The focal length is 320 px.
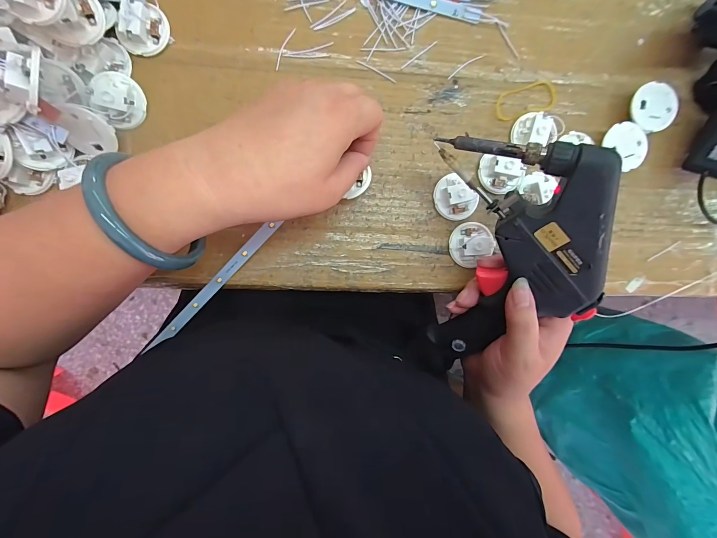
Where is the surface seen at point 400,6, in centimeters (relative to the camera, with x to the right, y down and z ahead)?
(3.4, -21.2, 26.2)

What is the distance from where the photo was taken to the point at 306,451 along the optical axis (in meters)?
0.16

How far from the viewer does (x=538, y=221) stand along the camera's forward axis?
20.5cm

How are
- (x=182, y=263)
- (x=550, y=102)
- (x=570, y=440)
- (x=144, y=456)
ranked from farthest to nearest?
(x=570, y=440)
(x=550, y=102)
(x=182, y=263)
(x=144, y=456)

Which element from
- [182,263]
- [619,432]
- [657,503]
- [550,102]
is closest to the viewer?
[182,263]

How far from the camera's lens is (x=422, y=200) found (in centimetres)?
27.8

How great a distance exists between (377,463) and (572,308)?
16.5 cm

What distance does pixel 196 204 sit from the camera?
16.2cm

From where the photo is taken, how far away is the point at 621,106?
0.911 feet

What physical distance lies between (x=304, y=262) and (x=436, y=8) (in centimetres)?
23.2

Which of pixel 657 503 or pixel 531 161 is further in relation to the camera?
pixel 657 503

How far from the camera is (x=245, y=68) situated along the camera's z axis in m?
0.26

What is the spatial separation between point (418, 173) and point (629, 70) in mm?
203

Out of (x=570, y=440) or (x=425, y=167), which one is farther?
(x=570, y=440)

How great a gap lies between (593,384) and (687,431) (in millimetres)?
132

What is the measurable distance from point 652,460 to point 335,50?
66.4 centimetres

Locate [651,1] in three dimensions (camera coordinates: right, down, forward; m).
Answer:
(0.251, -0.230, 0.278)

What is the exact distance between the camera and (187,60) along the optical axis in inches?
10.04

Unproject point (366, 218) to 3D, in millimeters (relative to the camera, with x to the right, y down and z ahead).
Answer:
(7, -42, 275)

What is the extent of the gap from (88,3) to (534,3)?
0.33 m

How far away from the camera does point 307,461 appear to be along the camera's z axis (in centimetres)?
15.8

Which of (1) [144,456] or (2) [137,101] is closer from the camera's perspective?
(1) [144,456]

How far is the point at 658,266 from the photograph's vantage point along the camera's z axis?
0.974 feet
